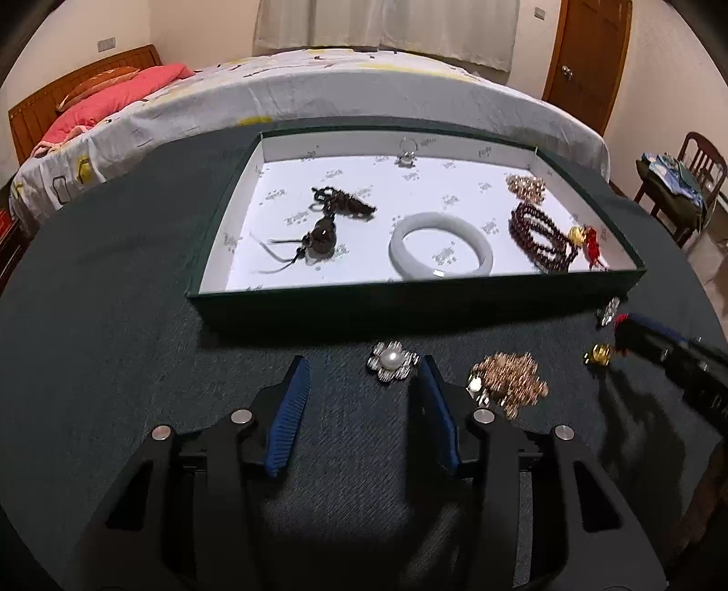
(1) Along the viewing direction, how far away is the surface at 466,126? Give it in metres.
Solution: 0.443 metres.
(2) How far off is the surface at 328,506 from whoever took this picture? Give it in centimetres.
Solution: 9.1 centimetres.
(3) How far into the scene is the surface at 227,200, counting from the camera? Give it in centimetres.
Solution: 16.8 centimetres.
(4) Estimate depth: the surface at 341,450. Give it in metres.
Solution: 0.107 metres.
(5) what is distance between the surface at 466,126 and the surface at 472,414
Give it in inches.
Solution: 21.2 inches.
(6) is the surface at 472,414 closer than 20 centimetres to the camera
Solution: Yes.
